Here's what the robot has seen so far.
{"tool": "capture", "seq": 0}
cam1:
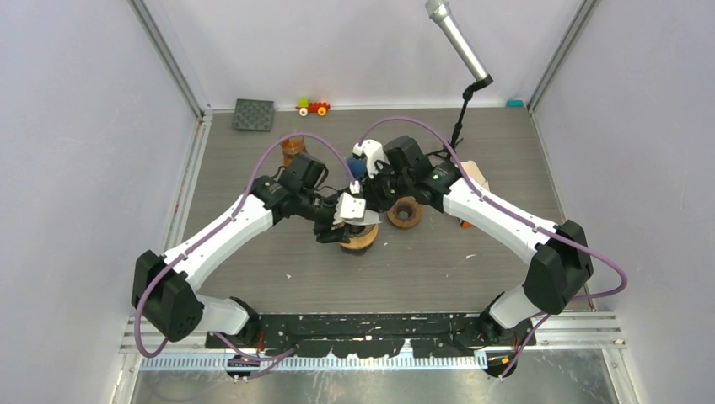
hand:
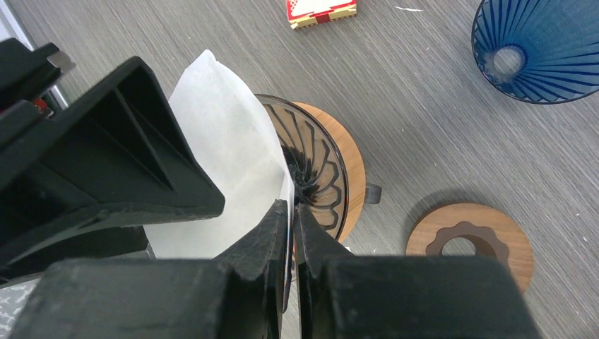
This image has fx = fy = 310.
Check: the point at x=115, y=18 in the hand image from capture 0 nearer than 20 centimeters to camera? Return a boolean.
False

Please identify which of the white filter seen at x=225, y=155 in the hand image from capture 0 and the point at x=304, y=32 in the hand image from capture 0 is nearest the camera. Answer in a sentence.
The white filter seen at x=225, y=155 in the hand image from capture 0 and the point at x=304, y=32 in the hand image from capture 0 differ in depth, and the closer of them is the white filter seen at x=225, y=155 in the hand image from capture 0.

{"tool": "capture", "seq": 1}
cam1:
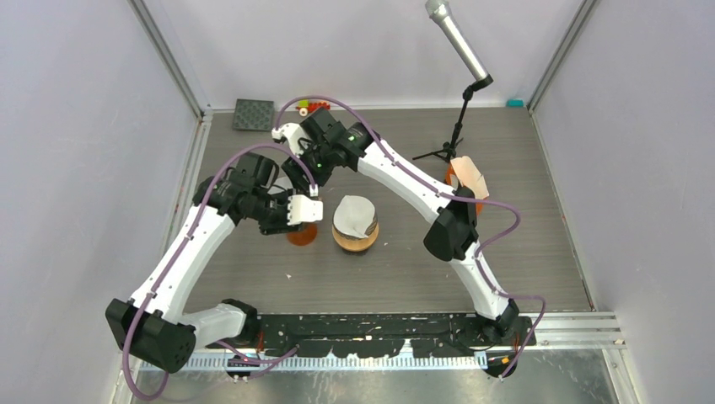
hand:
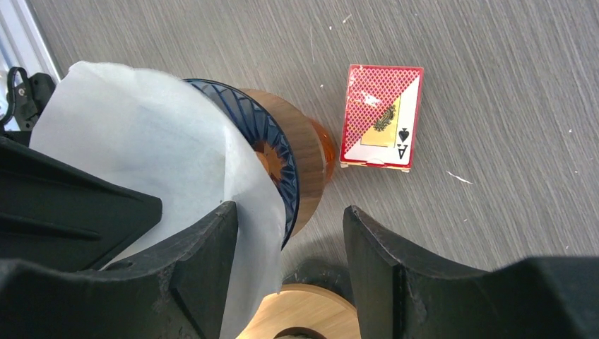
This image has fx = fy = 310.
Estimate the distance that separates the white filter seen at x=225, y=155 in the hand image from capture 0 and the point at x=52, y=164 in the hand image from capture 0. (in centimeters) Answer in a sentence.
The segment joining the white filter seen at x=225, y=155 in the hand image from capture 0 and the point at x=52, y=164 in the hand image from capture 0 has a length of 7.0 centimeters.

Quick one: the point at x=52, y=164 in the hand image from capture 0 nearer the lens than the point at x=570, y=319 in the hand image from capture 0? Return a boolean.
True

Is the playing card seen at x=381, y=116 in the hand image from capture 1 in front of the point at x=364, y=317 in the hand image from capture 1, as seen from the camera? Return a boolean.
False

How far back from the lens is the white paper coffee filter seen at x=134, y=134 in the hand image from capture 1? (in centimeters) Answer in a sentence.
The depth of the white paper coffee filter seen at x=134, y=134 in the hand image from capture 1 is 14.7 centimeters.

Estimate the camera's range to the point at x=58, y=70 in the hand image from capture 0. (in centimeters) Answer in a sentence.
As far as I can tell, the point at x=58, y=70 in the hand image from capture 0 is 10.6 centimeters from the camera.

